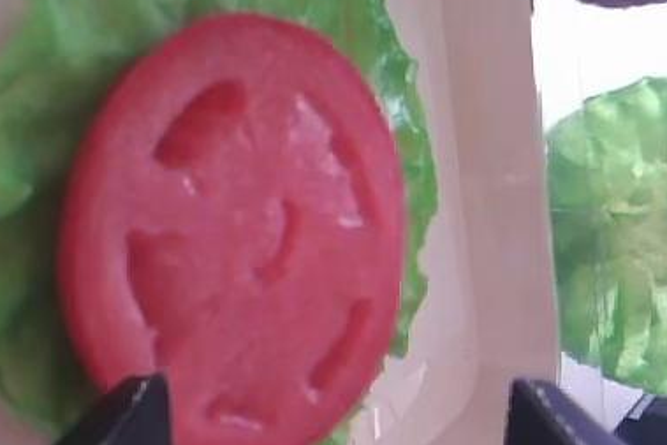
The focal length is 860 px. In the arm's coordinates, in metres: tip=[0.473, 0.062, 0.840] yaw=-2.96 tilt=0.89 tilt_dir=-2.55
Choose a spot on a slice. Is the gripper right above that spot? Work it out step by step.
Slice: at (233, 231)
Where the gripper would land: (191, 376)
Gap right in the image ≈ 0.009 m
Gap up in the image ≈ 0.024 m
Image right, in the arm's axes = (cos(yaw), sin(yaw)) = (cos(-2.96), sin(-2.96)) = (-0.984, -0.181)
Image up, in the arm's axes = (-sin(yaw), cos(yaw)) = (0.181, -0.984)
Move = gap right × image right + gap up × image up = 0.009 × (-0.984, -0.181) + 0.024 × (0.181, -0.984) = (-0.005, -0.025) m
Goal = tip + move = (0.473, 0.062) + (-0.005, -0.025) = (0.468, 0.037) m
Distance to move = √((-0.005)² + (-0.025)²) = 0.025 m
Lined up (within 0.02 m)? 0.025 ≥ 0.02, so no
